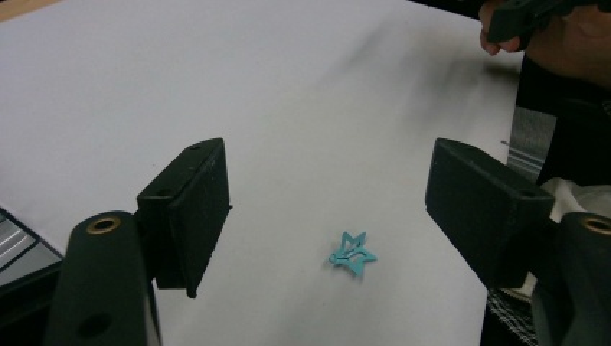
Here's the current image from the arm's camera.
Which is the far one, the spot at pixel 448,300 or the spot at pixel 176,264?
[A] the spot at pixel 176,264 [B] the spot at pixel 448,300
[B]

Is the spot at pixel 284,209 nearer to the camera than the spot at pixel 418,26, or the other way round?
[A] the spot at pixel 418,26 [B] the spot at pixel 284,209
[B]

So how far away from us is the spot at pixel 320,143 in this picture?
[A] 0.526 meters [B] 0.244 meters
[B]

